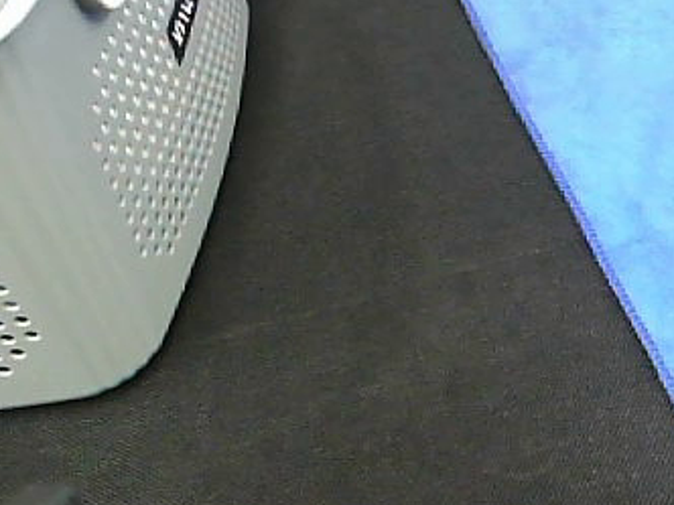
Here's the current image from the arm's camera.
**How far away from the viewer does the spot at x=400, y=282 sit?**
~491mm

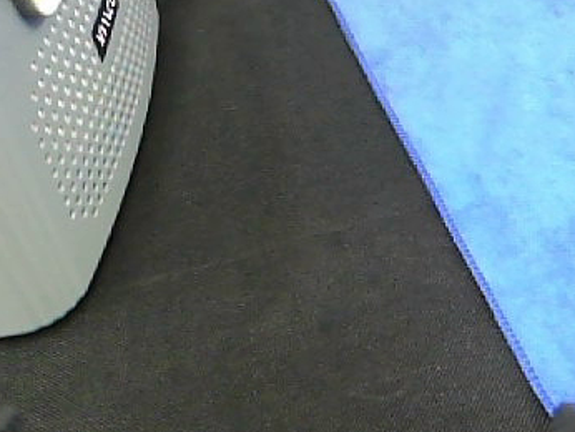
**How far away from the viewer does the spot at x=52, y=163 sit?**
~415mm

